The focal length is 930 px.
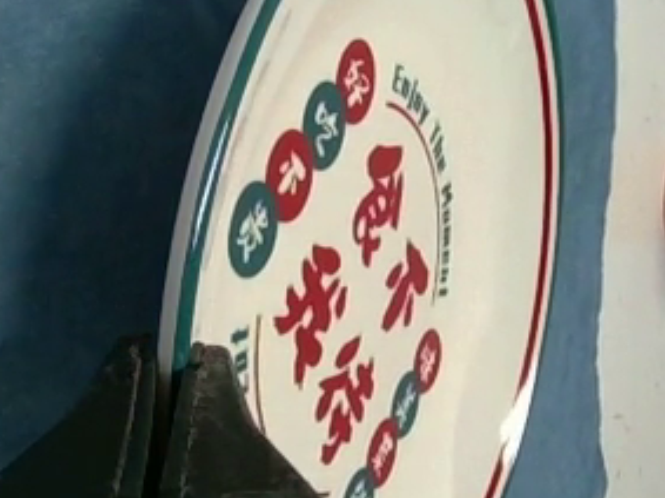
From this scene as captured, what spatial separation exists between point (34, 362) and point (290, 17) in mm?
80

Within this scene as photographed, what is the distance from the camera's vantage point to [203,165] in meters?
0.141

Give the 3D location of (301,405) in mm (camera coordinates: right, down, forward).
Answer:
(-7, 35, 208)

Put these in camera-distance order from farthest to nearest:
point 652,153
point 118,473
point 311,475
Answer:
point 652,153, point 311,475, point 118,473

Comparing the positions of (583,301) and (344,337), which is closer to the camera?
(344,337)

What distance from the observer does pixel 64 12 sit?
158mm

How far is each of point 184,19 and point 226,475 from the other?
0.391 feet

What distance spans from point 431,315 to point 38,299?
0.428 ft

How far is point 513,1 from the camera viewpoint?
0.257 meters

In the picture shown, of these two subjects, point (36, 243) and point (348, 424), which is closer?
point (36, 243)

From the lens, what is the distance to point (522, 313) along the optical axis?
0.994ft

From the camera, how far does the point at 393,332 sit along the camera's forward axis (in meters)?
0.243

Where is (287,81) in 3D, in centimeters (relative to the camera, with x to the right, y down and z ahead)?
(-0.9, -3.4, 18.5)

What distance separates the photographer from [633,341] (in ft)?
1.741

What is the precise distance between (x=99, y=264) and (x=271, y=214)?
0.036 m

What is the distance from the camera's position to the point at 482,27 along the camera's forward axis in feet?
0.827

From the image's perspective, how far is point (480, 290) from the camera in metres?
0.286

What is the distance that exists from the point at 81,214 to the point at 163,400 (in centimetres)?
6.0

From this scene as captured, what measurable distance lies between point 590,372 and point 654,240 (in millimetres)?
131

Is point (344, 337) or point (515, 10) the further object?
point (515, 10)

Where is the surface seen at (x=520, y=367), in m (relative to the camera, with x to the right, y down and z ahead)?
(0.059, 0.038, 0.303)

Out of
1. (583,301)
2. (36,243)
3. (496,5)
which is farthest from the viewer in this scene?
(583,301)

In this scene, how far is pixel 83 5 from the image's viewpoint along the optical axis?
0.530 feet
